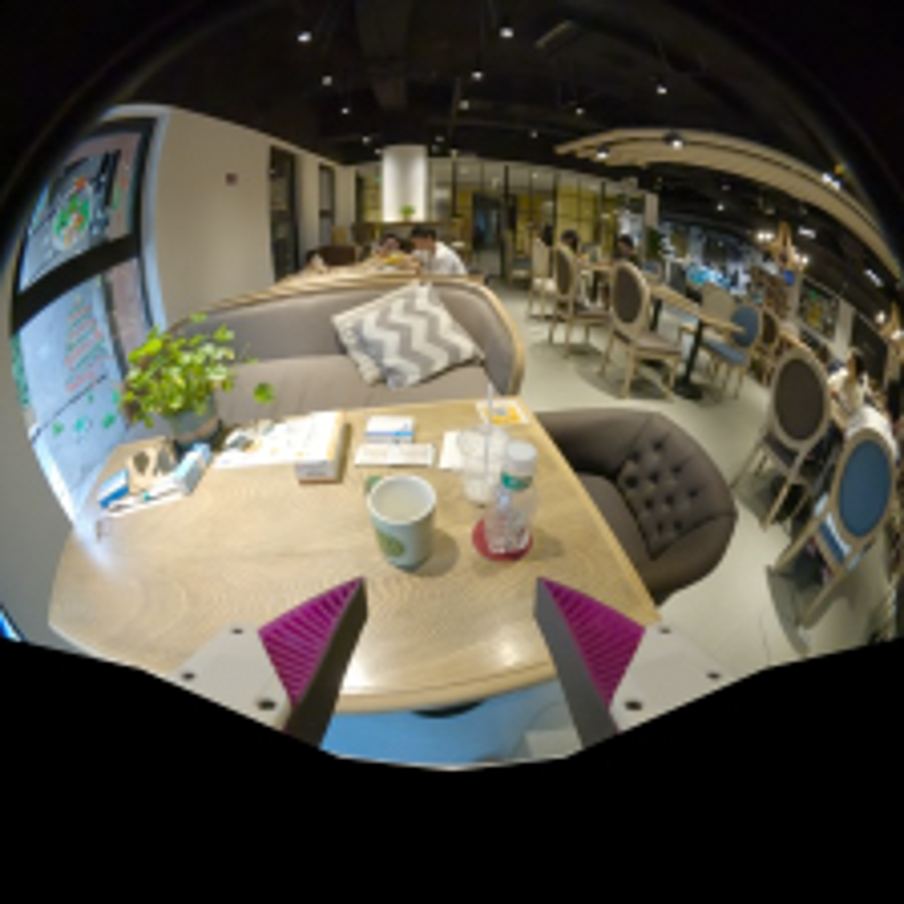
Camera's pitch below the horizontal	39°
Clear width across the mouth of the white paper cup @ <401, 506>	8 cm
